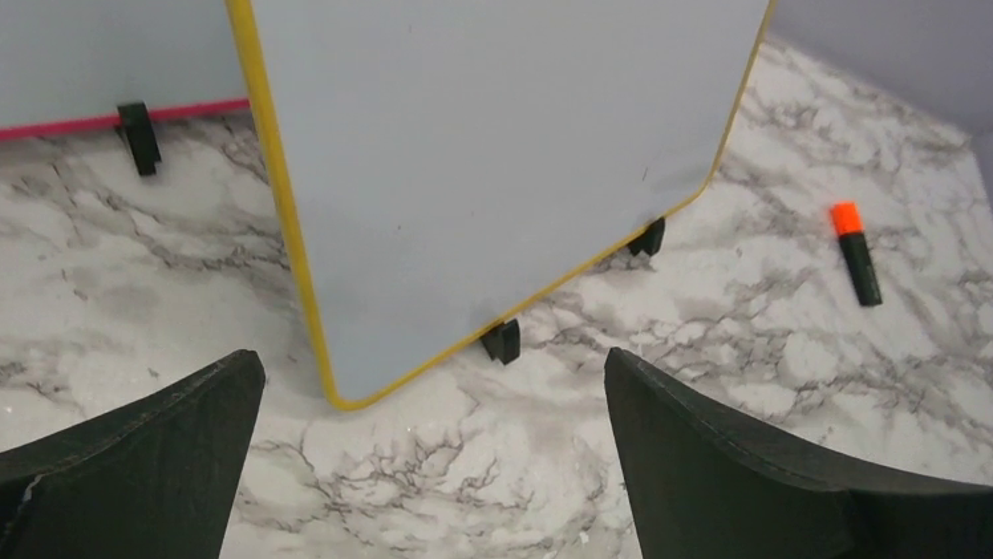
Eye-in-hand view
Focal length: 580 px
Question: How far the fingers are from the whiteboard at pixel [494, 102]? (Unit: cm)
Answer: approx 14.6 centimetres

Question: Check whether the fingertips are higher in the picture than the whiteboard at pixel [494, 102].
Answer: no

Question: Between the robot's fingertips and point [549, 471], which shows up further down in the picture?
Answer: point [549, 471]

